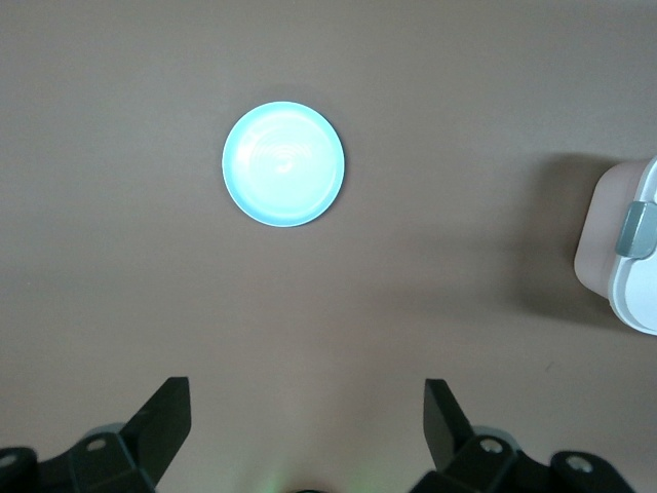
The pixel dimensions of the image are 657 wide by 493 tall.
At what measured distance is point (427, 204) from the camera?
0.614 meters

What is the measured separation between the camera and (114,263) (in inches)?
25.80

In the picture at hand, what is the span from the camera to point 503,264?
0.624m

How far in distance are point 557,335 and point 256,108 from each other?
0.592 m

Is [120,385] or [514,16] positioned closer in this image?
[514,16]

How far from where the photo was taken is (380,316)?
648 millimetres

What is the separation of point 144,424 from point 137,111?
614mm

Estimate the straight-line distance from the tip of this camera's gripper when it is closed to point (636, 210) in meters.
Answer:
0.479

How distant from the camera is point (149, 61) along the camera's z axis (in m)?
0.598

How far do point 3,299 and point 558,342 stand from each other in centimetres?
93.3

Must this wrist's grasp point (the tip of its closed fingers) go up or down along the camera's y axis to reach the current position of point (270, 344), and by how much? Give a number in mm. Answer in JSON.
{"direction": "down", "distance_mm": 94}

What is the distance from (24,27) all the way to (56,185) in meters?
0.236

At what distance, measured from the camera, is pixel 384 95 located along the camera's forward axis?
1.933ft

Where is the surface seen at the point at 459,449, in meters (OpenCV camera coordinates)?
(0.036, 0.056, 0.112)

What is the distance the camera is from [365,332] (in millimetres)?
654

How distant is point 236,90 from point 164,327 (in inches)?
15.83

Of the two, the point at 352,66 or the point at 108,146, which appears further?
the point at 108,146

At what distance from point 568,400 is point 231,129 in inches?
27.57

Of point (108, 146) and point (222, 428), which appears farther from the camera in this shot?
point (222, 428)

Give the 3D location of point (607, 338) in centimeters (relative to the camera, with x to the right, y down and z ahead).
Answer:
(44.4, 14.1, 63.5)

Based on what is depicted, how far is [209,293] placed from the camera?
2.151 feet

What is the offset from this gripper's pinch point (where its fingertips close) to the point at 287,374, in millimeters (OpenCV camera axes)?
(-64, 147, 509)

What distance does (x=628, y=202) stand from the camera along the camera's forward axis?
0.482 meters

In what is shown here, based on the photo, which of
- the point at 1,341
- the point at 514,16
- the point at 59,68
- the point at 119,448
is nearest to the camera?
the point at 119,448

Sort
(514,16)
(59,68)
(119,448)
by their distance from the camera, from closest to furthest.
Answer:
(119,448)
(514,16)
(59,68)

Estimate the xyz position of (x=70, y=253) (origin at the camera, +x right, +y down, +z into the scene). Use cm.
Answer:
(-43.4, 0.4, 65.6)

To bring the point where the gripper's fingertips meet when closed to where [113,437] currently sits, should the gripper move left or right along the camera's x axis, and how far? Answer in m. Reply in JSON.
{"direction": "left", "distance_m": 0.049}
